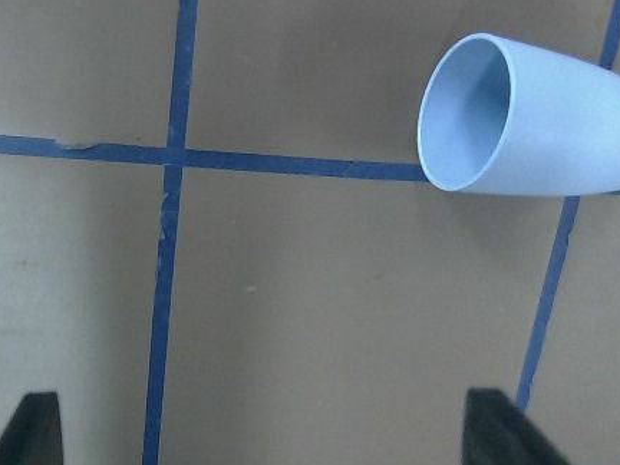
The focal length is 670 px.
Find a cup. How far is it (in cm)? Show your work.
Pixel: (518, 119)
Endpoints: (535, 194), (544, 50)
Size in pixels = √((544 − 535)² + (194 − 50)²) = 144 px
True size ≈ 6.9 cm
Depth = focal length × true size / size in pixels = 670 × 6.9 / 144 = 32.1 cm
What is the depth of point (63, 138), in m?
0.358
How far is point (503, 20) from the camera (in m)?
0.370
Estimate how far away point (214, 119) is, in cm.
36.5
